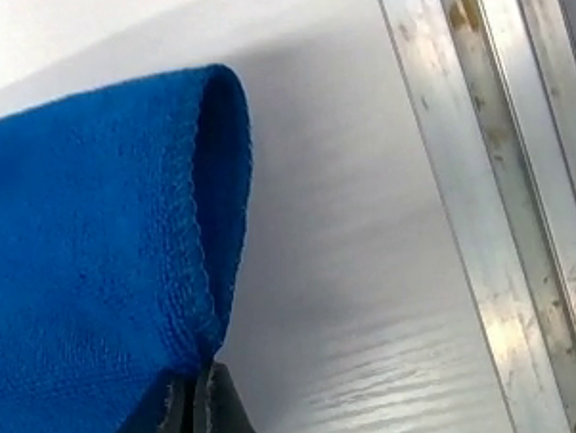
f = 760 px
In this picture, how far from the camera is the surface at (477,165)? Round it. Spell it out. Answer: eight inches
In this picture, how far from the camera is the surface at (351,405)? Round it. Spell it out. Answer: eight inches
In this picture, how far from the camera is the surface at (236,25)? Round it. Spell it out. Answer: eight inches
